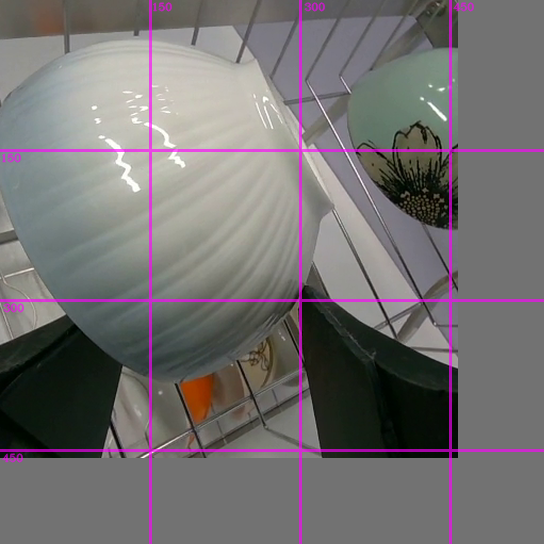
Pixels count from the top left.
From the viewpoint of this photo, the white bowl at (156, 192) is 4 inches away.
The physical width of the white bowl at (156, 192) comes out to 3 inches.
